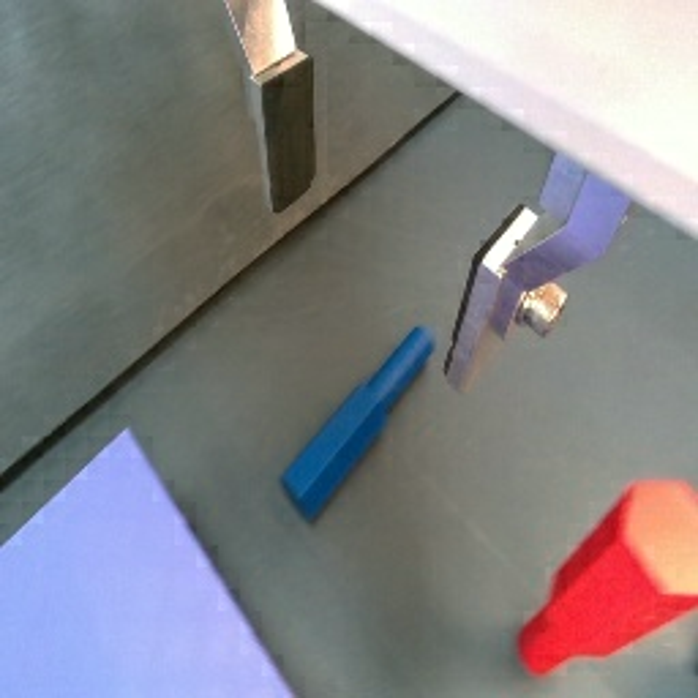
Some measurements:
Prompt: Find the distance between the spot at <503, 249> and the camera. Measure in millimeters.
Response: 111

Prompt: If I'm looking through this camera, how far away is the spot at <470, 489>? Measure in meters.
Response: 0.211

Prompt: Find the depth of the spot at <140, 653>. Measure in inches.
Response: 5.2

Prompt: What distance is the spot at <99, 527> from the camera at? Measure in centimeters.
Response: 15.3

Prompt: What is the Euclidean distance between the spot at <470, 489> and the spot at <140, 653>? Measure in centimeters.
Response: 15.1

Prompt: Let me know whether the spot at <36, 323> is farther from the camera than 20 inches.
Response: no

